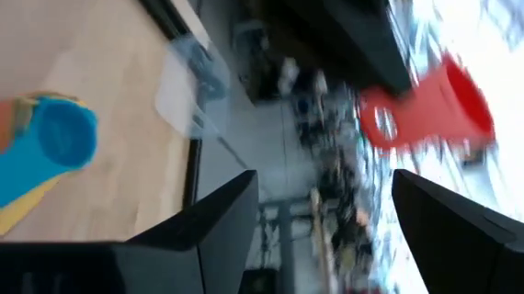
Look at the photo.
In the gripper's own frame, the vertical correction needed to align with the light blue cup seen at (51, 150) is 0.052 metres down.
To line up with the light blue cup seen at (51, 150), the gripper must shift left.
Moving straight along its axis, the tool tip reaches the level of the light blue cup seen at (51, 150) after 0.141 metres.
